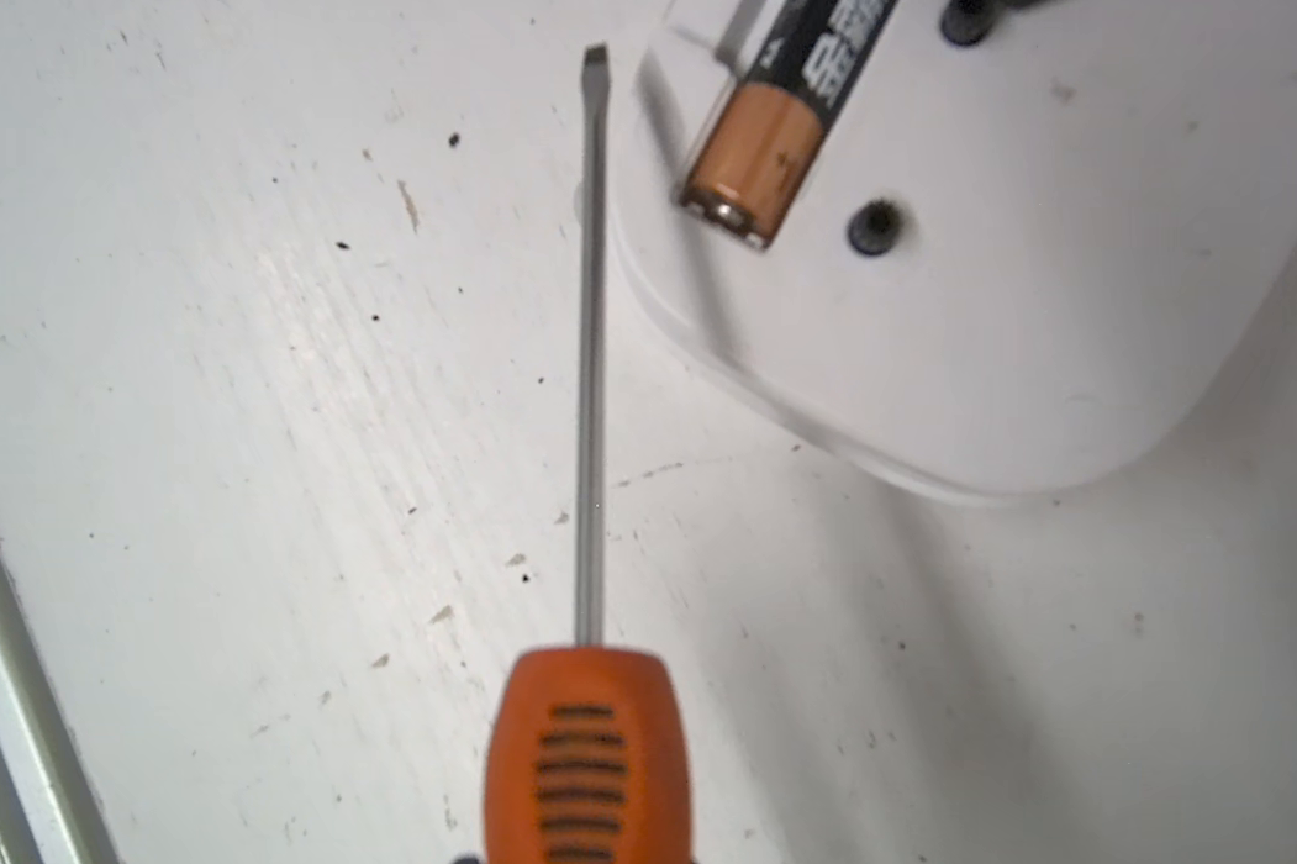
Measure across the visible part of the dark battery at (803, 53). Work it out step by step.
Physical size ≈ 1.4 cm
Edge pixels: (767, 35), (854, 80)
Size in the image = √((854 − 767)² + (80 − 35)²) = 98 px
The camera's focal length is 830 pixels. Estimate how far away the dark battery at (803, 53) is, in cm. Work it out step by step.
Distance = focal length × physical size / size in the image = 830 × 1.4 / 98 = 11.9 cm
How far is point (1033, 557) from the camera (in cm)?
14.7
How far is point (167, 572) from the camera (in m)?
0.180
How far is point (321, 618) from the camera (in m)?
0.172
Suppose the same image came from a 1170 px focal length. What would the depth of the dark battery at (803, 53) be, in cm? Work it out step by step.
Distance = focal length × physical size / size in the image = 1170 × 1.4 / 98 = 16.7 cm
